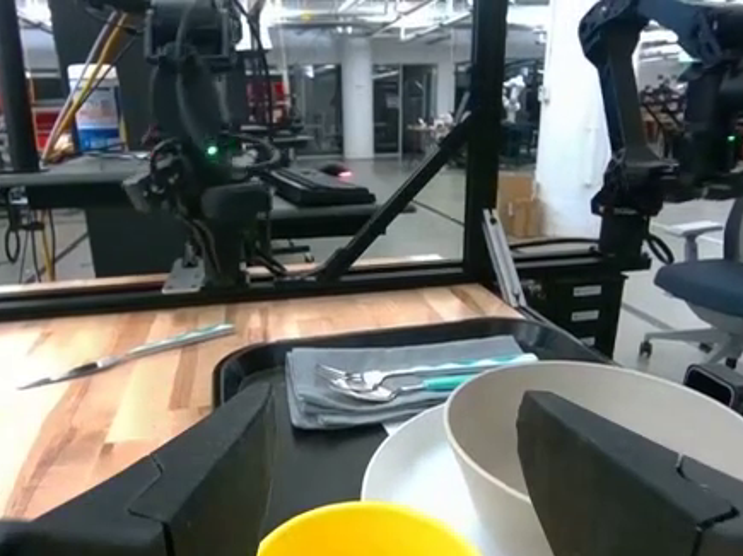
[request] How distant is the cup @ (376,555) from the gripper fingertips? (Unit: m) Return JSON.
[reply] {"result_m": 0.158}
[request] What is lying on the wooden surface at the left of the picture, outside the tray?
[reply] A knife
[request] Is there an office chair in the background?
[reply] Yes, there is an office chair at the right side of the view.
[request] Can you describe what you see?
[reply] I see a black tray on a wooden table holding tableware, including a folded grey napkin with cutlery, with black robot arms and a lab-like space in the background.
